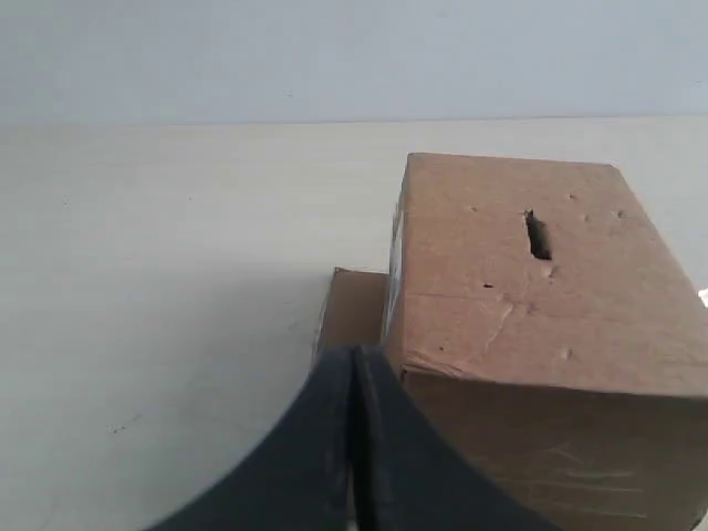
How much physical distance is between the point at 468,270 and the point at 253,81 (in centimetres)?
47.9

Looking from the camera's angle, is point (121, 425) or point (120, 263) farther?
point (120, 263)

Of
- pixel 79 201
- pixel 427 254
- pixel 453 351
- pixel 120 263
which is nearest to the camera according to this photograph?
pixel 453 351

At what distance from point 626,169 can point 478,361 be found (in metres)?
0.462

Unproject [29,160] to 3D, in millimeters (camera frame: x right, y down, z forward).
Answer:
(-351, -87, 599)

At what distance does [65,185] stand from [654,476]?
54.9 cm

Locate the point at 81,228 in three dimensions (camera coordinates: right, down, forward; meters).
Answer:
(-0.241, -0.011, 0.489)

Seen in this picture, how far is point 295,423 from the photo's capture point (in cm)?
8.3

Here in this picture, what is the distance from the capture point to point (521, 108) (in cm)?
69.4

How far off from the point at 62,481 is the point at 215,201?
0.290 m

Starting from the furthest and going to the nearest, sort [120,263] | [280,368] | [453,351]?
[120,263] > [280,368] > [453,351]

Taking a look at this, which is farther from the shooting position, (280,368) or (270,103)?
(270,103)

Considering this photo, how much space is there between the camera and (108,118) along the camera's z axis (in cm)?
67.5

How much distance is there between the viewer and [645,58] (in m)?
0.663

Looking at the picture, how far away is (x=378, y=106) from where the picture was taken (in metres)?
0.683

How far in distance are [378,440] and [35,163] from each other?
2.065 ft

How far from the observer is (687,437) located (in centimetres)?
21.0

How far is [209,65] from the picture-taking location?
2.111 feet

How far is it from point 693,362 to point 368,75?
0.521 metres

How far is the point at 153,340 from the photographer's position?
1.227ft

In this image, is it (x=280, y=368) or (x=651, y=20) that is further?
(x=651, y=20)

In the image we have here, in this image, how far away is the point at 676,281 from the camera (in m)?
0.256

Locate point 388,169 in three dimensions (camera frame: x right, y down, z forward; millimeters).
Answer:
(40, -76, 580)
